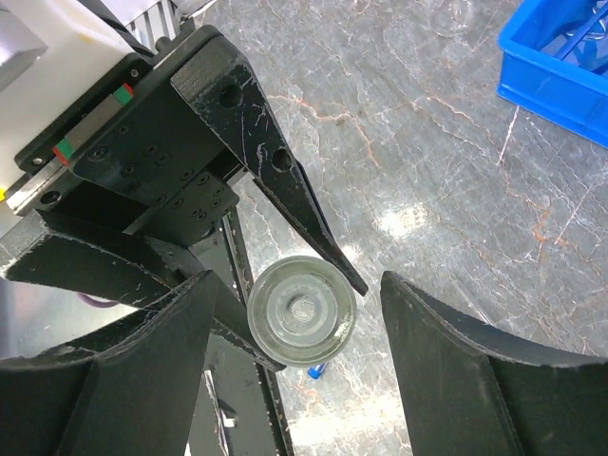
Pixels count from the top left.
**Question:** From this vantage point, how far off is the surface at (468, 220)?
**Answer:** Approximately 0.362 metres.

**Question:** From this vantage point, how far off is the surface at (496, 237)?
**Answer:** Approximately 0.350 metres.

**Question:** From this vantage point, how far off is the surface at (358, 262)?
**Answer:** Approximately 0.398 metres.

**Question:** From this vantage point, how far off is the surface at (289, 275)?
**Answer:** Approximately 0.133 metres.

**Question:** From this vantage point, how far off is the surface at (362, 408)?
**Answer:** Approximately 0.371 metres.

